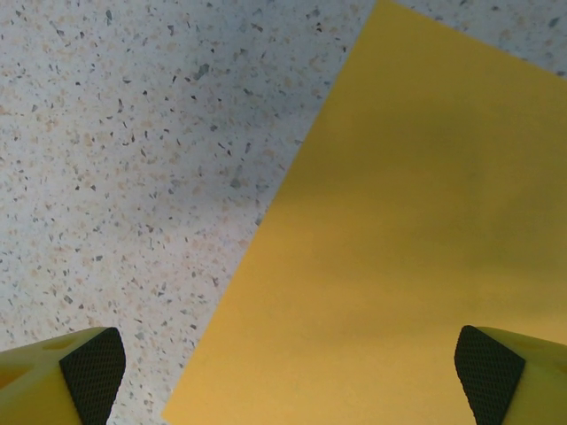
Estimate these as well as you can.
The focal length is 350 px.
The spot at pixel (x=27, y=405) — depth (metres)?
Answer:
0.06 metres
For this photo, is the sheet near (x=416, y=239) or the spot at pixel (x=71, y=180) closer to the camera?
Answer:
The sheet near (x=416, y=239)
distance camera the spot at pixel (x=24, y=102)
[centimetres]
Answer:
15 centimetres
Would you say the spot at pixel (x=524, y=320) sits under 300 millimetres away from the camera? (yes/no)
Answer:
Yes
